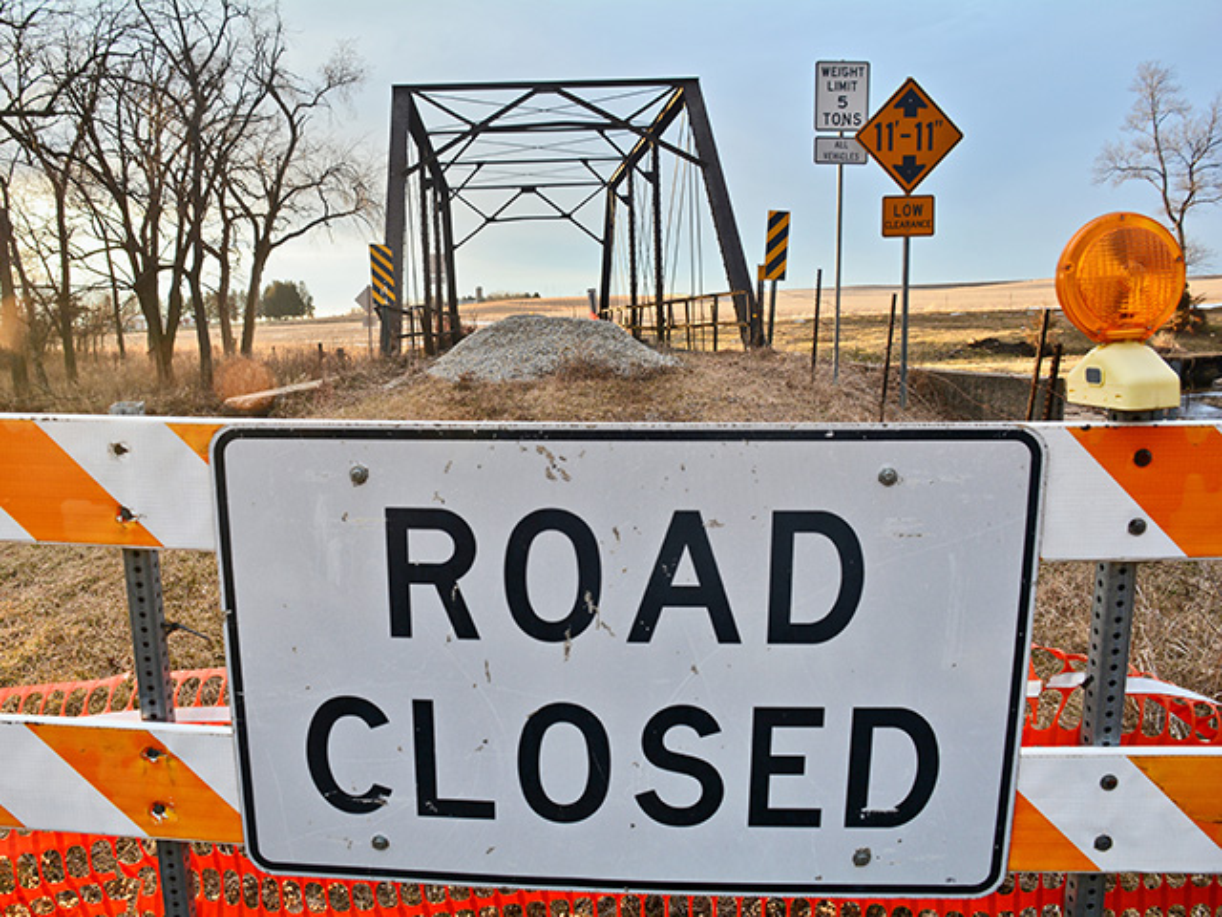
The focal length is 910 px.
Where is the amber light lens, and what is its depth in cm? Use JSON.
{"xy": [1119, 277], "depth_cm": 133.1}
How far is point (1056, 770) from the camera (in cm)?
138.7
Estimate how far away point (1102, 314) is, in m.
1.346
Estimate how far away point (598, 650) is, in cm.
136.8
